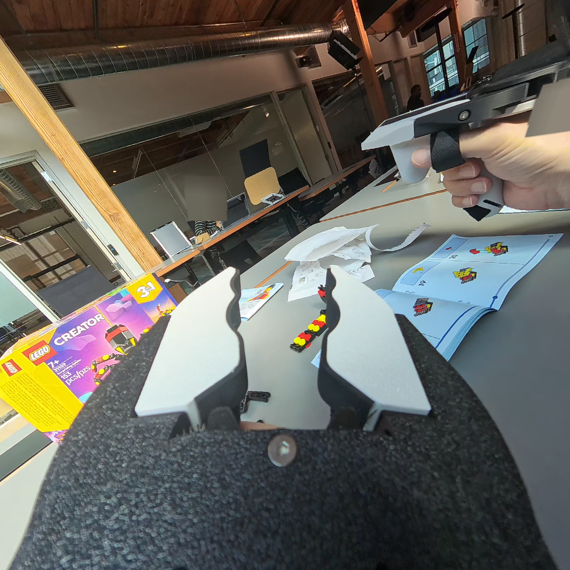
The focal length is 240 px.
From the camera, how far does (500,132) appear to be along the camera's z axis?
0.19m

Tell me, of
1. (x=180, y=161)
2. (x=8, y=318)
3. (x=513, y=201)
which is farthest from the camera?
(x=180, y=161)

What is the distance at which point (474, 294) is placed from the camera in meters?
0.22

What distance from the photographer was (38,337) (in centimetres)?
25.5

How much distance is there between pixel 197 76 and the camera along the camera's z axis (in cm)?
374.7

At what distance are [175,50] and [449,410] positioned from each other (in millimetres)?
3970

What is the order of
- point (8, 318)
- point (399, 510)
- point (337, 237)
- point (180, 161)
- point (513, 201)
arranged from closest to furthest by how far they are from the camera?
point (399, 510) → point (513, 201) → point (337, 237) → point (8, 318) → point (180, 161)

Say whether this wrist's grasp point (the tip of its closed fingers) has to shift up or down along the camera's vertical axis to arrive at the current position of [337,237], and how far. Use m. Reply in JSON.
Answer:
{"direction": "up", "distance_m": 0.070}

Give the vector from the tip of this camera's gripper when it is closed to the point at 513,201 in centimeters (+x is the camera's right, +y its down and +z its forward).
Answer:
(22.8, -7.4, 9.4)

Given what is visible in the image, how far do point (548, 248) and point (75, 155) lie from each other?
277.2 centimetres

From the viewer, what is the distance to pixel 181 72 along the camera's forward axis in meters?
3.60

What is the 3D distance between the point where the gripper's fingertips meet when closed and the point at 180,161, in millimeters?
4341

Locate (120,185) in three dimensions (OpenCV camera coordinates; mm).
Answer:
(-2246, -1348, 3256)

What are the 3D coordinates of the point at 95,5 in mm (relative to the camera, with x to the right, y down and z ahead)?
(-1764, -2601, 2223)

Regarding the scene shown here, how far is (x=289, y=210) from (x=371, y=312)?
2.24m

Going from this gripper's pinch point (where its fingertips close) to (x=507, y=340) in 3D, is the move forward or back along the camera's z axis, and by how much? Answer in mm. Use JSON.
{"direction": "forward", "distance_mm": 28}

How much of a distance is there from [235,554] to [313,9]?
21.360 ft

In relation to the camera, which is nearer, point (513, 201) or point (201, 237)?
point (513, 201)

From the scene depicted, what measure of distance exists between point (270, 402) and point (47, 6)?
14.725ft

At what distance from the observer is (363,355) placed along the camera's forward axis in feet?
0.24

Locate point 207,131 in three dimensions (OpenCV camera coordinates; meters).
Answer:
(-1.281, -2.516, 3.931)

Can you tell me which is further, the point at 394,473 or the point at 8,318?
the point at 8,318

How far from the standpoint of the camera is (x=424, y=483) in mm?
45

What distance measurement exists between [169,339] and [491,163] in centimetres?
28.2

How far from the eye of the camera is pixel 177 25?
11.363 ft

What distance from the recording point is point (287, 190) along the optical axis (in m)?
3.53

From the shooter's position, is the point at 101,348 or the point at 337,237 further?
the point at 337,237
